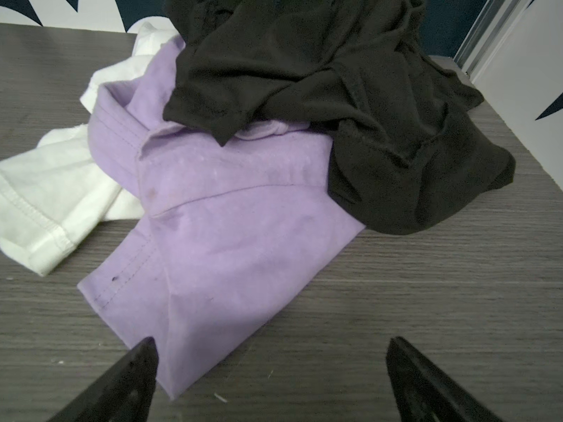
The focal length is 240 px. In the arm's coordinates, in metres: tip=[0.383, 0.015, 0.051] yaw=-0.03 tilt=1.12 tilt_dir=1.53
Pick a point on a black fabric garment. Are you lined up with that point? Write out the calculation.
Black fabric garment: at (354, 40)
Spot straight below the gripper: (270, 361)
Offset right in the picture ≈ 0.051 m
Offset up in the picture ≈ 0.151 m
Picture right, in the arm's axes = (cos(yaw), sin(yaw)) = (cos(-0.03), sin(-0.03)) = (1.000, -0.030)
Picture up, in the arm's axes = (-sin(yaw), cos(yaw)) = (0.030, 1.000)
Move = offset right × picture right + offset up × picture up = 0.051 × (1.000, -0.030) + 0.151 × (0.030, 1.000) = (0.056, 0.149) m
Goal = tip + move = (0.383, 0.015) + (0.056, 0.149) = (0.439, 0.164) m
Length of the move = √(0.056² + 0.149²) = 0.159 m
Lined up (within 0.02 m)? 0.159 ≥ 0.02, so no
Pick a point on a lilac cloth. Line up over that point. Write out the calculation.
Lilac cloth: at (241, 227)
Spot straight below the gripper: (270, 361)
Offset right in the picture ≈ -0.018 m
Offset up in the picture ≈ 0.061 m
Picture right, in the arm's axes = (cos(yaw), sin(yaw)) = (cos(-0.03), sin(-0.03)) = (1.000, -0.030)
Picture up, in the arm's axes = (-sin(yaw), cos(yaw)) = (0.030, 1.000)
Move = offset right × picture right + offset up × picture up = -0.018 × (1.000, -0.030) + 0.061 × (0.030, 1.000) = (-0.016, 0.062) m
Goal = tip + move = (0.383, 0.015) + (-0.016, 0.062) = (0.367, 0.077) m
Length of the move = √((-0.016)² + 0.062²) = 0.064 m
Lined up before moving (within 0.02 m)? 0.064 ≥ 0.02, so no
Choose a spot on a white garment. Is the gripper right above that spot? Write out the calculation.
White garment: at (42, 195)
Spot straight below the gripper: (270, 361)
Offset right in the picture ≈ -0.136 m
Offset up in the picture ≈ 0.077 m
Picture right, in the arm's axes = (cos(yaw), sin(yaw)) = (cos(-0.03), sin(-0.03)) = (1.000, -0.030)
Picture up, in the arm's axes = (-sin(yaw), cos(yaw)) = (0.030, 1.000)
Move = offset right × picture right + offset up × picture up = -0.136 × (1.000, -0.030) + 0.077 × (0.030, 1.000) = (-0.134, 0.081) m
Goal = tip + move = (0.383, 0.015) + (-0.134, 0.081) = (0.249, 0.096) m
Length of the move = √((-0.134)² + 0.081²) = 0.157 m
Lined up (within 0.02 m)? 0.157 ≥ 0.02, so no
